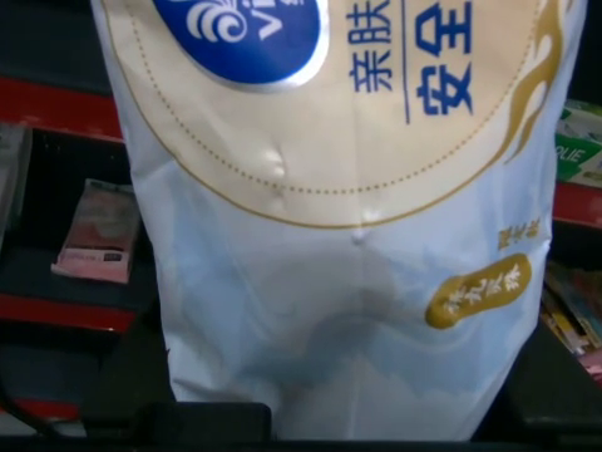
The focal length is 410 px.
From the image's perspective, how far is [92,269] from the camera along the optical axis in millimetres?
666

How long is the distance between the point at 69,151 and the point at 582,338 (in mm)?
1077

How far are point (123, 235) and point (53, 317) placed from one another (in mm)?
172

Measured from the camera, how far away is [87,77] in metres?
0.359

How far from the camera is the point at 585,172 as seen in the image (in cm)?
43.7

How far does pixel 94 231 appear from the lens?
70.4 centimetres

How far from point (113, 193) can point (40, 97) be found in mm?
434

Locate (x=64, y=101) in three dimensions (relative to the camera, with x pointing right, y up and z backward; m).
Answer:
(-0.211, 0.111, -0.355)

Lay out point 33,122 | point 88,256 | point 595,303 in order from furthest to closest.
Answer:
1. point 595,303
2. point 88,256
3. point 33,122

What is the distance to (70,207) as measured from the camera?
2.479 ft

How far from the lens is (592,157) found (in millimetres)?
425

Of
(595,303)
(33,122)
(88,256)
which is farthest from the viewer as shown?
(595,303)

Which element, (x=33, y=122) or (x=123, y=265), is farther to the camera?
(x=123, y=265)

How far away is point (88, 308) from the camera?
25.83 inches

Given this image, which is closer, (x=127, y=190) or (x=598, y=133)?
(x=598, y=133)

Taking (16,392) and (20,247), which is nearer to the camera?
(20,247)

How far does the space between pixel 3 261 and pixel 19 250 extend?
0.030 m

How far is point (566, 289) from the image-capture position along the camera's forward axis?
2.942 ft

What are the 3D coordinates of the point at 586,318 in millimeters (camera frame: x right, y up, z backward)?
(589, -191, -858)

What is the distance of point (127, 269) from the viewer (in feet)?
2.229

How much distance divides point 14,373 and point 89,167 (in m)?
0.535

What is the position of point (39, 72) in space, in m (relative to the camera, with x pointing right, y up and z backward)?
(-0.231, 0.136, -0.351)

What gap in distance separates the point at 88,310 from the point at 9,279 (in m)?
0.139
